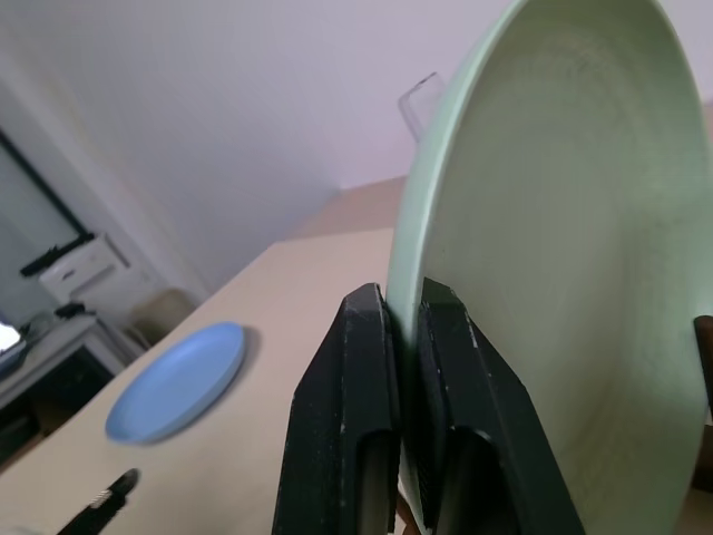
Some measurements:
[request] From the camera, how far is the green plate near (557, 223)? In cm, please. Tell me briefly.
[reply] Roughly 14.7 centimeters from the viewpoint.
[request] Camera-to-spot at pixel (664, 477) range? In cm, please. Tell me briefly.
[reply] Roughly 15.6 centimeters from the viewpoint.
[request] whether the spot at pixel (396, 290) is farther from the viewer than the spot at pixel (665, 227)
Return a boolean.
[reply] false
[request] How far apart are the green plate near (557, 223) and the spot at pixel (671, 98) in real space, point to point? In cm, please. Tell me briefly.
[reply] About 6.8 centimeters apart.
[request] closer to camera: the spot at pixel (677, 163) or the spot at pixel (290, 448)? Answer in a sentence.
[reply] The spot at pixel (290, 448) is in front.
[request] How long would a straight line from the spot at pixel (665, 227) to the spot at pixel (677, 163) be? In cm, please. Tell me briefly.
[reply] Roughly 2.6 centimeters in a straight line.
[request] Looking at this photo, what's the depth of the spot at pixel (691, 235)? In cm, please. Tell me briefly.
[reply] 18.0 centimeters.
